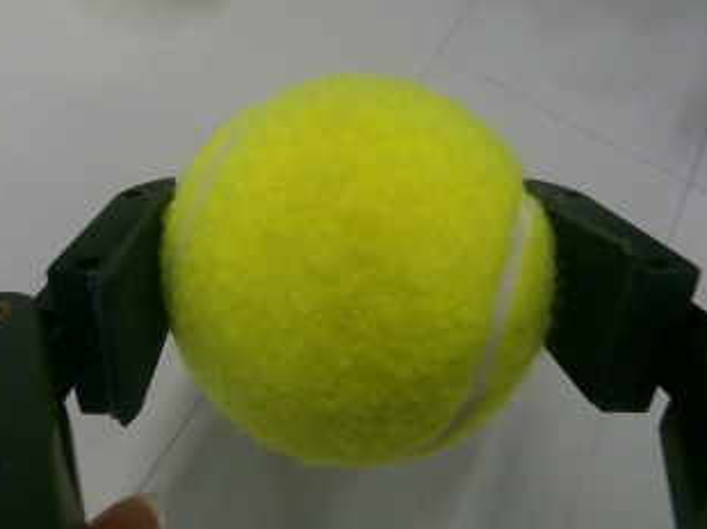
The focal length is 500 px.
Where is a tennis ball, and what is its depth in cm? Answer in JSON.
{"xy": [356, 249], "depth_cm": 7.3}
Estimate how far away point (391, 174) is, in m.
0.074
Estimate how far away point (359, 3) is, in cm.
17.9
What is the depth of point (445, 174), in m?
0.077
